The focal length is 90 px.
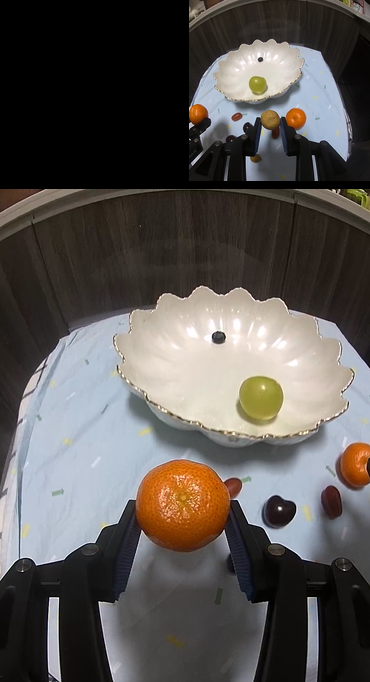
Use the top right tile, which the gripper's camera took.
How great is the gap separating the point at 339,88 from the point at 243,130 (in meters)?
0.88

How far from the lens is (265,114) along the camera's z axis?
0.364 ft

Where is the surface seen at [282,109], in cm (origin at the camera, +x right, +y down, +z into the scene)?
(0.8, 5.0, 23.0)

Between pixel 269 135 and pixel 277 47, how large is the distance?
31.0cm

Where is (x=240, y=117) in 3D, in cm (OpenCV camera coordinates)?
(-10.3, 7.1, 21.4)

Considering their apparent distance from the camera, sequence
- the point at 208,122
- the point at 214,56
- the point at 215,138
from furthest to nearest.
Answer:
1. the point at 214,56
2. the point at 215,138
3. the point at 208,122

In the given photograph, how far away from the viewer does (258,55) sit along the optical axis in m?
0.34

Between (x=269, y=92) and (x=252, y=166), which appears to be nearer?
(x=252, y=166)

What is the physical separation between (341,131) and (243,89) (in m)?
0.32

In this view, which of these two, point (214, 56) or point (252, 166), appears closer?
point (252, 166)

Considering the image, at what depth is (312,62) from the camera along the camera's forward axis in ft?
1.10

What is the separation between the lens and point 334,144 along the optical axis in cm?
16.3

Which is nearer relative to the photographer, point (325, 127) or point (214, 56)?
point (325, 127)

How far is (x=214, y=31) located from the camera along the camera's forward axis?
402 millimetres

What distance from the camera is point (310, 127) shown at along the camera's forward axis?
0.20 metres

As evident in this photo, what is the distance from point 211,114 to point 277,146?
0.22 m

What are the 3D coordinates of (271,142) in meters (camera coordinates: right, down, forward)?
(-0.017, 0.119, 0.182)

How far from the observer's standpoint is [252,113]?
8.92 inches

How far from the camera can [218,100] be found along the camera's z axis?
0.25 metres

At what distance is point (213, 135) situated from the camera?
18.0 centimetres

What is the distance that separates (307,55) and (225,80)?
0.34 meters

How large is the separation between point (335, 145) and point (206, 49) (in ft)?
3.10

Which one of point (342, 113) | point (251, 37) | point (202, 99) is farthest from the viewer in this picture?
point (251, 37)
